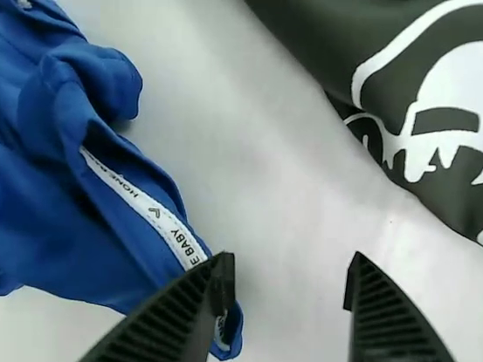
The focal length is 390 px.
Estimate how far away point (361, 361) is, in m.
0.085
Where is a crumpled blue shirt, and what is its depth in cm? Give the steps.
Position in the image: (52, 183)
Opposite edges: (92, 44), (92, 303)
Apparent size = 303 - 44 = 259 px
Physical size ≈ 10.7 cm
Distance = focal length * physical size / apparent size = 390 * 10.7 / 259 = 16.1 cm
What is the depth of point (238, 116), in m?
0.180
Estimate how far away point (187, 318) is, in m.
0.103
